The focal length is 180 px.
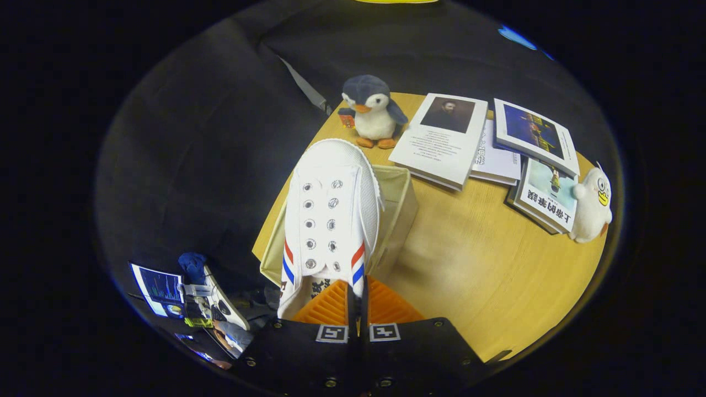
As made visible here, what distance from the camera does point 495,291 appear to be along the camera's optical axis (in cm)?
26.2

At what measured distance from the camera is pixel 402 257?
1.217 feet

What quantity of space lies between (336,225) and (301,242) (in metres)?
0.033

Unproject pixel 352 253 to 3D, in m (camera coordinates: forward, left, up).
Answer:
(0.124, 0.005, -0.039)

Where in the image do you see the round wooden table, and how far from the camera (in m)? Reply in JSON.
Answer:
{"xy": [485, 259], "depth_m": 0.297}

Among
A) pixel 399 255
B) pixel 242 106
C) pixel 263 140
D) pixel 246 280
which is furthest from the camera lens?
pixel 246 280

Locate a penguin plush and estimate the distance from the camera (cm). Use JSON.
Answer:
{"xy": [372, 110], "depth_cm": 34.3}

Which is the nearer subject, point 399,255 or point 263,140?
point 399,255

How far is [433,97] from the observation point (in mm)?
390

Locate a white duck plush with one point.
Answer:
(593, 204)

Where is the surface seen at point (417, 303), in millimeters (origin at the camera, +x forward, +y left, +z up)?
(323, -126, -242)

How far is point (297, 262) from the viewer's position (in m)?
0.128

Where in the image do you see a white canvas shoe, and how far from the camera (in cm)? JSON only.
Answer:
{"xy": [331, 215], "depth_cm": 13.3}

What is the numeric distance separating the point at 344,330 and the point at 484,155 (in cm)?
40.7

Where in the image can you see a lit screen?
[160,289]

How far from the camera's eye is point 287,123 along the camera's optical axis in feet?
2.895

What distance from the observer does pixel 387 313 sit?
0.086 meters

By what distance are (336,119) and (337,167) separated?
0.588m

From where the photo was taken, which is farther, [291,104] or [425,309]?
[291,104]

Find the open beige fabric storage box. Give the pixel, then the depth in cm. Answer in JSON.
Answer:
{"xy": [398, 207], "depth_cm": 22.9}

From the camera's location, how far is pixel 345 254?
12.5 cm

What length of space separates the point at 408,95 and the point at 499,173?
0.477 meters

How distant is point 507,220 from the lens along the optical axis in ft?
0.985
